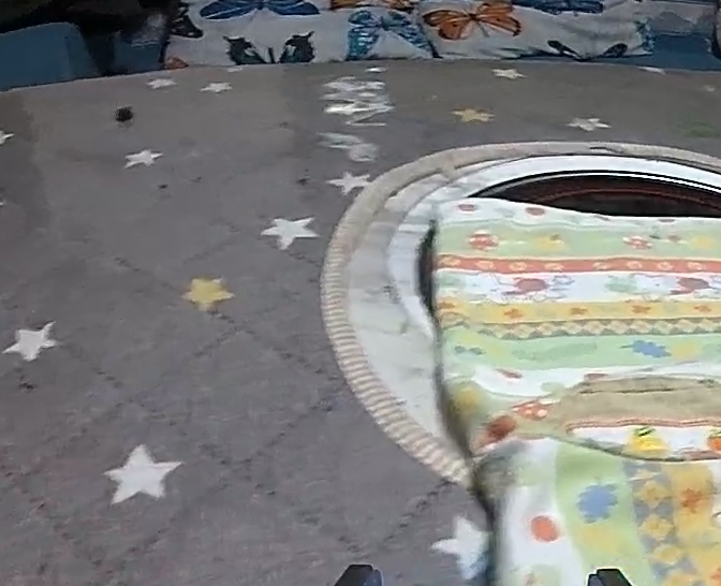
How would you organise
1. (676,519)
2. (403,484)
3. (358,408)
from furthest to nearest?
1. (358,408)
2. (403,484)
3. (676,519)

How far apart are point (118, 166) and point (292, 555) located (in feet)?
1.017

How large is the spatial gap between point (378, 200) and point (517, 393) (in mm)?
168

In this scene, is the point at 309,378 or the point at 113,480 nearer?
the point at 113,480

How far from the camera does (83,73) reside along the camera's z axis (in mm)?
1425

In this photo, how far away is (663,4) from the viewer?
6.570 feet

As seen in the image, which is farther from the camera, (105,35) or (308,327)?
(105,35)

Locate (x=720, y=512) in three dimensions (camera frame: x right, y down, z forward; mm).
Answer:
(98, 59, 195)

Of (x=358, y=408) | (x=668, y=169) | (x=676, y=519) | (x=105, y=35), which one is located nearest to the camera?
(x=676, y=519)

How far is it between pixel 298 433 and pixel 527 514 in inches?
3.47

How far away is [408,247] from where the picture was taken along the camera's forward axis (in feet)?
1.213

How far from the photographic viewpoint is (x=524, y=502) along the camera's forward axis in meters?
0.205

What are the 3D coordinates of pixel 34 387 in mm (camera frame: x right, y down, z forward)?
(-125, 33, 285)

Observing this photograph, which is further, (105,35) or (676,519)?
(105,35)

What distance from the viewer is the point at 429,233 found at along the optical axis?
0.384 metres

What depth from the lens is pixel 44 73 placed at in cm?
132.6

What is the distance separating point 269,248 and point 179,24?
1.602 m

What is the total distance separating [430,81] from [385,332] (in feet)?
1.058

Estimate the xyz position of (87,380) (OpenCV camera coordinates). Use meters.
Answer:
(-0.104, 0.030, 0.287)

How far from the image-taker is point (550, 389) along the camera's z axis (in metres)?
0.274

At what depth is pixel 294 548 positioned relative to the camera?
0.219 m

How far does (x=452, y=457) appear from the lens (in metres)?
0.249

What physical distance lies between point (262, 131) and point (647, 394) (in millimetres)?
313
